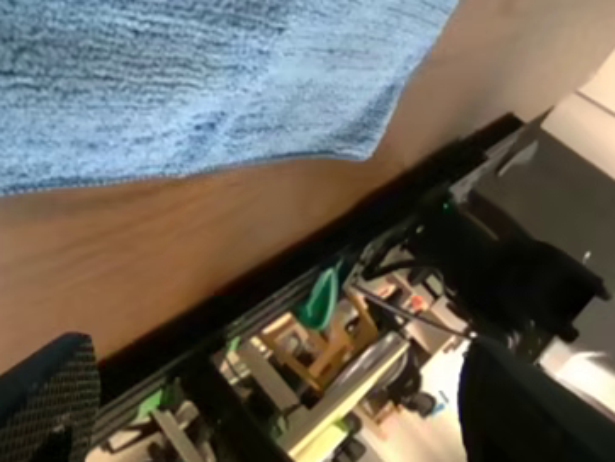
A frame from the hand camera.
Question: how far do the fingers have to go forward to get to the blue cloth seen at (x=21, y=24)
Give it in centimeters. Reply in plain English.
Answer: Along where the gripper points, the separation between its tips and the blue cloth is 6.0 cm.

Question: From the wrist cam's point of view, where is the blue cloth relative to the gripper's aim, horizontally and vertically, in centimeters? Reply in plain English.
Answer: Before approaching the blue cloth, the arm must first move 5.9 cm to the left and 4.5 cm up.

